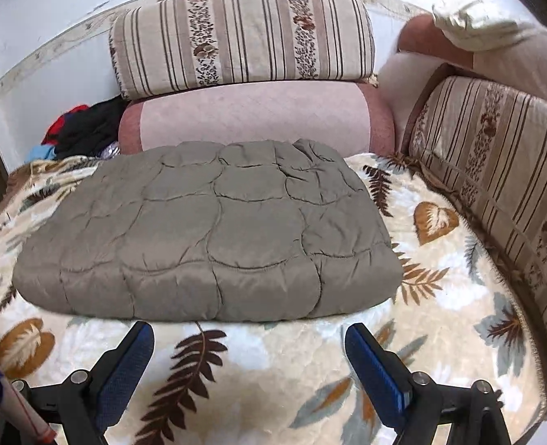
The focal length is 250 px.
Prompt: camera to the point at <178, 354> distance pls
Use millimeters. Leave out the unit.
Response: 236

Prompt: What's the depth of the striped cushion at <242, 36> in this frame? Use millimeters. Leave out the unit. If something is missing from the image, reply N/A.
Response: 545

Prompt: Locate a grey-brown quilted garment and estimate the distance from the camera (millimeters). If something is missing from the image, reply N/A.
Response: <209, 233>, 253 mm

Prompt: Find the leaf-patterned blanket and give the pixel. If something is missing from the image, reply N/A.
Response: <254, 401>

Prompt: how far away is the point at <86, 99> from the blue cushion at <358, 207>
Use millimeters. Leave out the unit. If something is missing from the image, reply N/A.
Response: N/A

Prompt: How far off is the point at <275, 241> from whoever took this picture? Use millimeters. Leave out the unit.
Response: 256

